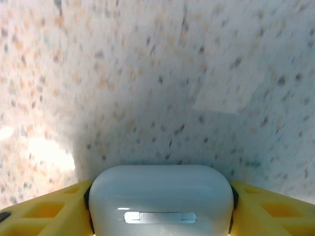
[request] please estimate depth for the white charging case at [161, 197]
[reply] ~7.2 centimeters
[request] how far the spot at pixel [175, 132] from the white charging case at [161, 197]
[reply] ~2.7 centimeters
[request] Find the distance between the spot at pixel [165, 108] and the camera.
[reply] ~8.1 centimeters
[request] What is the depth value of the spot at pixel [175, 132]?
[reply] ~8.5 centimeters
